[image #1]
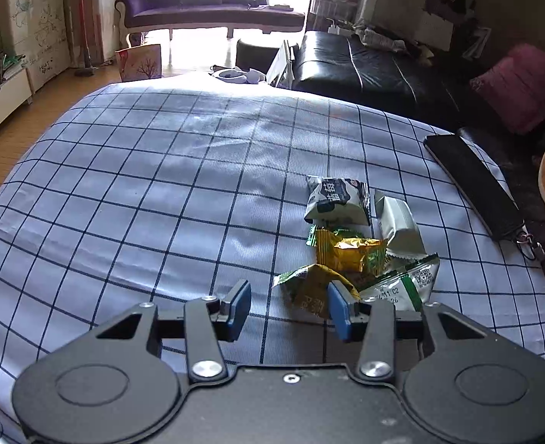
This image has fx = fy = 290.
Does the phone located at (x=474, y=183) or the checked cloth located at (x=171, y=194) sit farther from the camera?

The phone.

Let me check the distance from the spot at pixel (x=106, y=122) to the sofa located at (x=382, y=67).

132.3 cm.

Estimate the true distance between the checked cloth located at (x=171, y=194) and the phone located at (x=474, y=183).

32.9 cm.

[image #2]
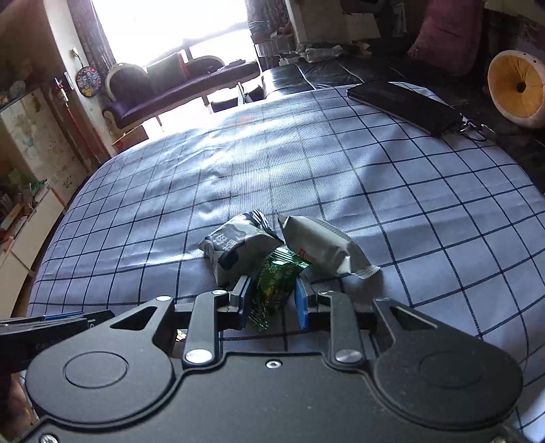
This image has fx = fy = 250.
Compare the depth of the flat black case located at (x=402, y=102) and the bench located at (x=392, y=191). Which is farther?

The flat black case.

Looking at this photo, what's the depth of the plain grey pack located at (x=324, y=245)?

15.0 cm.

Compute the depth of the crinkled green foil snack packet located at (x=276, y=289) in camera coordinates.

12.9 cm.

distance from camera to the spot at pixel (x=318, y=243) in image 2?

15.2 cm.

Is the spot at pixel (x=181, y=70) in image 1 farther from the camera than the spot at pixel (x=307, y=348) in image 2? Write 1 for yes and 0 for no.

1

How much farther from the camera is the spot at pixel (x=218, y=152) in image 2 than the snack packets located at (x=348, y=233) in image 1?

8.4 cm.

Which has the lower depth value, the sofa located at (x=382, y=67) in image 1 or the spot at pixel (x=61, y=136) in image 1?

The spot at pixel (x=61, y=136) in image 1.

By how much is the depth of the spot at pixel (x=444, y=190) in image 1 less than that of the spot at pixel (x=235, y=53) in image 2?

201.2 cm.

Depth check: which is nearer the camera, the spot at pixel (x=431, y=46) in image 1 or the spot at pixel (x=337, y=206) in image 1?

The spot at pixel (x=337, y=206) in image 1.

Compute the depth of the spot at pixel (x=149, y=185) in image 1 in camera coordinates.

24.2 cm.

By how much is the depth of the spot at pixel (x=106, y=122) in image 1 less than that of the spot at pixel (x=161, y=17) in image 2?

155.9 cm.

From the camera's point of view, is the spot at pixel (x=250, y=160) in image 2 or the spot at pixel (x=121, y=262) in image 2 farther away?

The spot at pixel (x=250, y=160) in image 2.

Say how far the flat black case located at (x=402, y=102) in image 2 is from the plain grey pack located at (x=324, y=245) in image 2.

24.1 cm.

